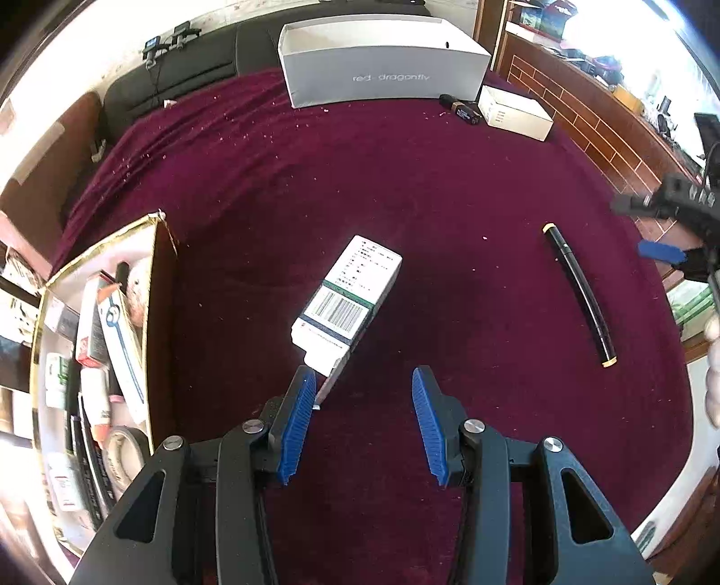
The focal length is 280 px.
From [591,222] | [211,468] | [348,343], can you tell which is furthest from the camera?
[591,222]

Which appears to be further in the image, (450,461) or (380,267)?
(380,267)

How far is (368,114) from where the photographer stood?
1.024 feet

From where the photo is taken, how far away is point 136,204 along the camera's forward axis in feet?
0.863

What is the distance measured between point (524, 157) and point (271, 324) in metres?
0.371

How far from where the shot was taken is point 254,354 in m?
0.192

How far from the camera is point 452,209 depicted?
0.247 metres

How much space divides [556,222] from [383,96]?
295mm

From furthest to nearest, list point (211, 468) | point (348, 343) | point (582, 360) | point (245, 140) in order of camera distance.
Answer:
point (245, 140) → point (582, 360) → point (348, 343) → point (211, 468)

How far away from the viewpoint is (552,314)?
20.4cm

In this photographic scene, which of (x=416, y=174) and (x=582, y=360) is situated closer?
(x=582, y=360)

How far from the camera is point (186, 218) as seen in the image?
0.806 feet

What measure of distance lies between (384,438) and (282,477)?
4.71 inches

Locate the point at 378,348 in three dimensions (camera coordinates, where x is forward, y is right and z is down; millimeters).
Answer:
(195, 11, 31)

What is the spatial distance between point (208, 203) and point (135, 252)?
9.7cm

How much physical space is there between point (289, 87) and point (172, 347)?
13.75 inches

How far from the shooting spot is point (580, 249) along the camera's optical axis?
0.761 feet

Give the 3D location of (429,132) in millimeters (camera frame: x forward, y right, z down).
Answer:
(296, 86, -219)

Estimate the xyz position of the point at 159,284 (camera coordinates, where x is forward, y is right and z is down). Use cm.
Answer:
(18.3, -16.8, -1.7)

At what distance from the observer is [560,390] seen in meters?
0.178

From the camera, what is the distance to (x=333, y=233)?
9.20 inches

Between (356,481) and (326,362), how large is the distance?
86mm

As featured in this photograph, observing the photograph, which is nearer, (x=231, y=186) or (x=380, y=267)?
(x=380, y=267)
